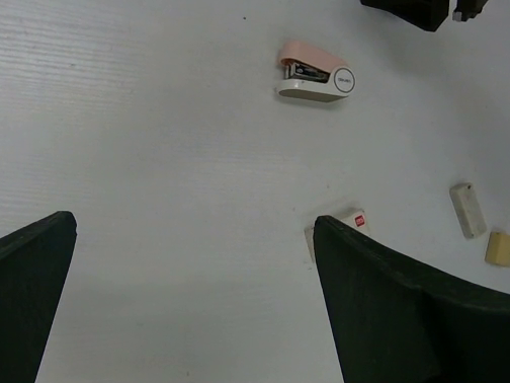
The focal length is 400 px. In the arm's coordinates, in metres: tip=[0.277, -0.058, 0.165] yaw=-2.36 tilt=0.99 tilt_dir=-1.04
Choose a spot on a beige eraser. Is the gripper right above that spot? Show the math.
Beige eraser: at (501, 245)
Spot straight below the gripper: (127, 210)
Gap right in the image ≈ 0.380 m
Gap up in the image ≈ -0.040 m
Image right, in the arm's axes = (cos(yaw), sin(yaw)) = (cos(-2.36), sin(-2.36)) = (-0.710, -0.704)
Image up, in the arm's axes = (-sin(yaw), cos(yaw)) = (0.704, -0.710)
Move = gap right · image right + gap up · image up = 0.380 · (-0.710, -0.704) + (-0.040) · (0.704, -0.710) = (-0.298, -0.239) m
Goal = tip + move = (0.277, -0.058) + (-0.298, -0.239) = (-0.021, -0.297) m
Distance to move = √((-0.298)² + (-0.239)²) = 0.382 m
Lined up (within 0.02 m)? 0.382 ≥ 0.02, so no
